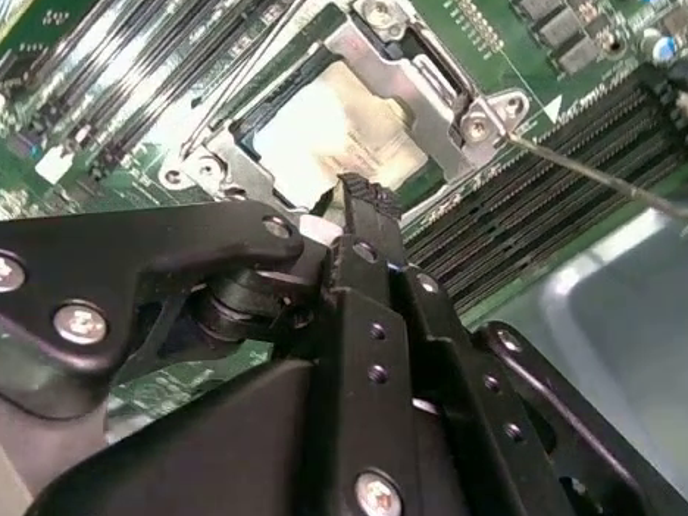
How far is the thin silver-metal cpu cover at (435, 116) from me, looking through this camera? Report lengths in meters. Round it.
0.16 m
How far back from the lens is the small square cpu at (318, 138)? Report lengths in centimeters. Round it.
17 cm
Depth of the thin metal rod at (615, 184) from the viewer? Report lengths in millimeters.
192 mm
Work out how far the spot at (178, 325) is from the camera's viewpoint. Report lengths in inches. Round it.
4 in
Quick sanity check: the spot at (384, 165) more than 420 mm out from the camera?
No
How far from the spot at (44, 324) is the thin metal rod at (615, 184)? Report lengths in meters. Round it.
0.18 m
